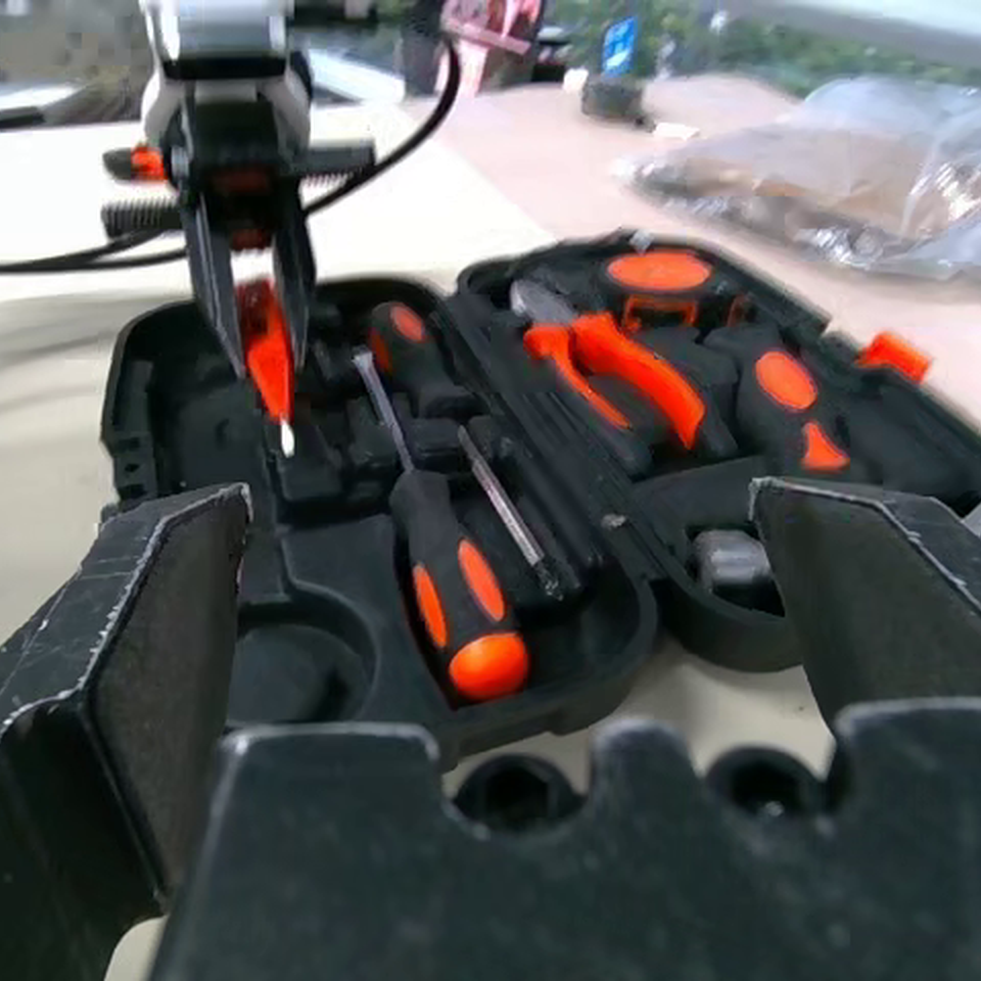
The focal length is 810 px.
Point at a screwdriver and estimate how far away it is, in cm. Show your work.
Position in the image: (401, 342)
Opposite edges: (390, 378), (438, 347)
Span in the image = sqrt((438 - 390)^2 + (378 - 347)^2) = 57 px
Real span: about 2.4 cm
Distance from the camera = focal length * real span / span in the image = 810 * 2.4 / 57 = 34.1 cm
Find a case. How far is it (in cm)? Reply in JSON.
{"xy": [332, 648], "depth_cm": 21.6}
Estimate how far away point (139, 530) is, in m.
0.075
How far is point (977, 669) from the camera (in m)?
0.062
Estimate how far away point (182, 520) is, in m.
0.081
